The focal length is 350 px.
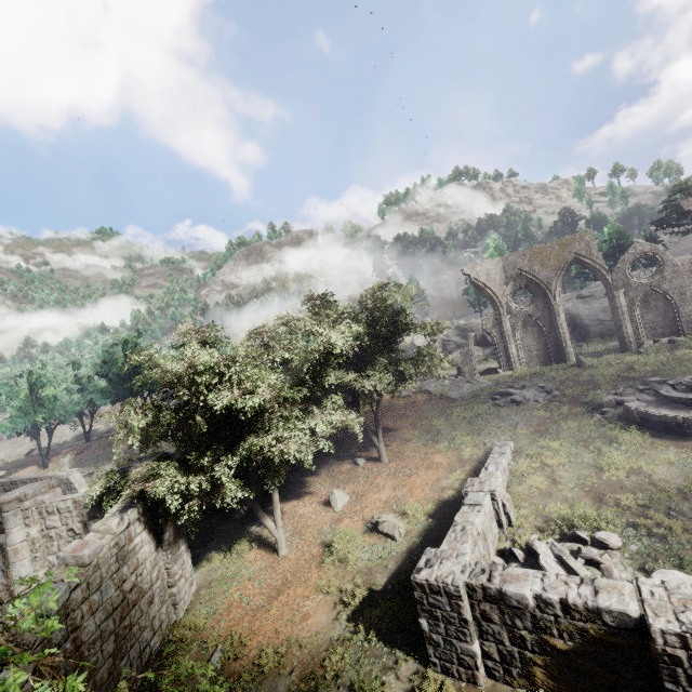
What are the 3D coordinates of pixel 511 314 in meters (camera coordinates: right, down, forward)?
(14.05, -2.70, 29.30)

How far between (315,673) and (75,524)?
1037cm

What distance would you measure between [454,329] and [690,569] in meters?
40.2

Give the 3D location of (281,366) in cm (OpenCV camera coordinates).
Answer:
(-294, 91, 1580)

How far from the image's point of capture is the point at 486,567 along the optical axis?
866 centimetres

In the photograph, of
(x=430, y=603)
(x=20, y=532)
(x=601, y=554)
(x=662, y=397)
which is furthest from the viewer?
(x=662, y=397)

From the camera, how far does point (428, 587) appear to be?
8602 millimetres

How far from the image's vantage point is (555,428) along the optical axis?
59.2 feet

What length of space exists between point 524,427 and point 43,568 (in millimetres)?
22293

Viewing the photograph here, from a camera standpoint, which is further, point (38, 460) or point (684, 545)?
point (38, 460)

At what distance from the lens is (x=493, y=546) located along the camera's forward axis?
38.1 ft

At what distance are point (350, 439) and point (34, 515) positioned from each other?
16.2 meters

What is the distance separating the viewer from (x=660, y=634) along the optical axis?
243 inches

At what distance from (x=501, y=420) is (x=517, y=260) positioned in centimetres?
1494

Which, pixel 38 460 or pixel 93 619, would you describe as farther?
pixel 38 460

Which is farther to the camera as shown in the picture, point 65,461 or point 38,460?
point 38,460

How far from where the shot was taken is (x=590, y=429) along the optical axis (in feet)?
55.7

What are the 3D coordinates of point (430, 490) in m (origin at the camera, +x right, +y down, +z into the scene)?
(3.91, 6.65, 15.95)

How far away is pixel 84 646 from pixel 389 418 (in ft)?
63.9

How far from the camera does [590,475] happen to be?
13.7m

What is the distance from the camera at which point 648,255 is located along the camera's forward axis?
25.2 meters

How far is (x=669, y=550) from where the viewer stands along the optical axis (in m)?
9.84

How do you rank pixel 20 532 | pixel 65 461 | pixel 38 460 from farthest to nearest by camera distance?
pixel 38 460
pixel 65 461
pixel 20 532
